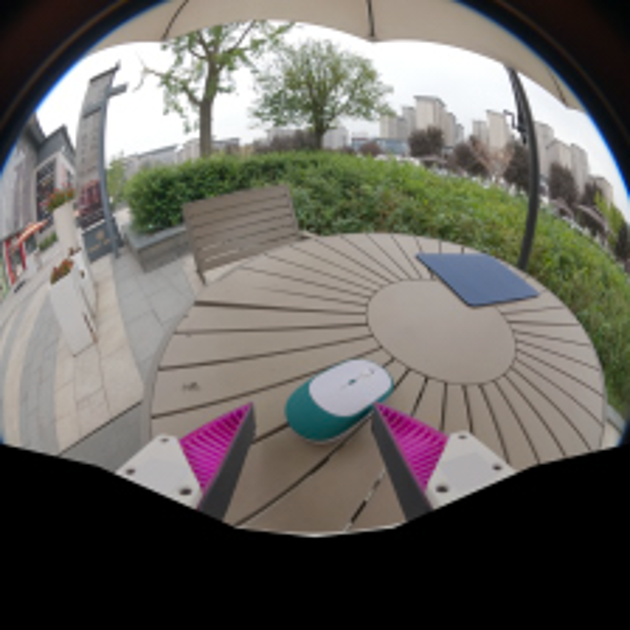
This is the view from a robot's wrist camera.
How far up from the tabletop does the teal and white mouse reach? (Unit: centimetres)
Its top is 2.7 cm up.
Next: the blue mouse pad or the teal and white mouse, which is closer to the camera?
The teal and white mouse sits closer.
